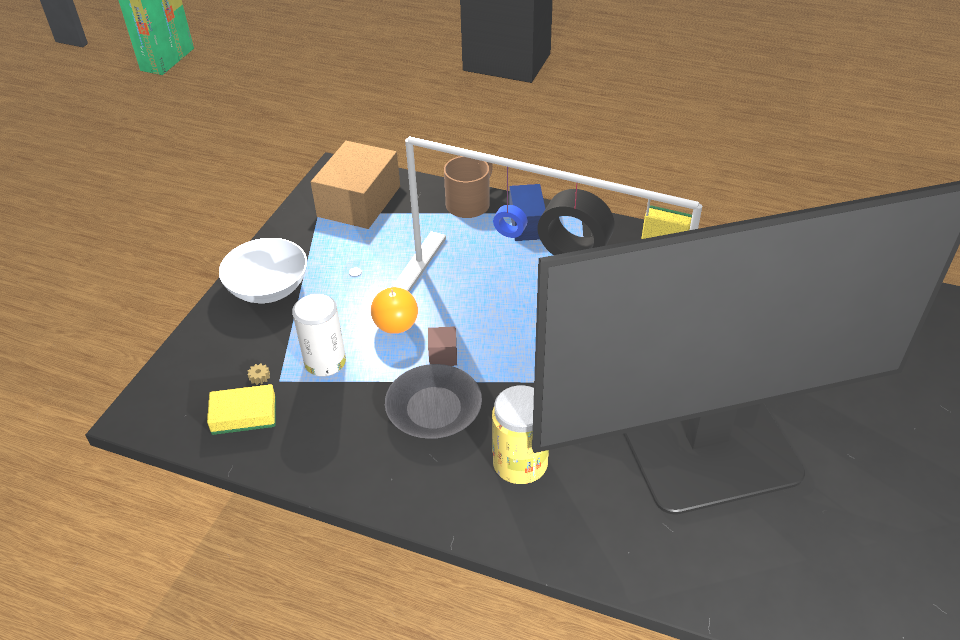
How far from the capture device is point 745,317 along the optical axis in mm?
1116

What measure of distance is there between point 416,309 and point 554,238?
0.25 metres

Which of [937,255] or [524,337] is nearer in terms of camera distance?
[937,255]

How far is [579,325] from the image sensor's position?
3.448 ft

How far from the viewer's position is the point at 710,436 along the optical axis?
1.30 metres

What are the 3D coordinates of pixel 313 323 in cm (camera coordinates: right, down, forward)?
(-24.4, 0.5, 134.7)

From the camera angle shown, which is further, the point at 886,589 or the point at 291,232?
the point at 291,232

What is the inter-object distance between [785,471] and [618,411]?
0.28 m

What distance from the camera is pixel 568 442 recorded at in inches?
47.42

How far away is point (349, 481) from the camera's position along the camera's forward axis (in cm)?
129.3

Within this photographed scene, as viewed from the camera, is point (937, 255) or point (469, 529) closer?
point (937, 255)

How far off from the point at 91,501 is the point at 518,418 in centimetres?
127.4

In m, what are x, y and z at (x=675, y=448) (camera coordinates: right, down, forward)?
(0.279, 0.183, 1.311)

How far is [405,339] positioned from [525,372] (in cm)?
20.5

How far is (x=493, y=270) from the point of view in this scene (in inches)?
63.03

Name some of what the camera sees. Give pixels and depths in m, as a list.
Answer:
- sponge (241, 409): 1.351 m

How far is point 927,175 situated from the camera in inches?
111.70

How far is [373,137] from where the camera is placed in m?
3.04
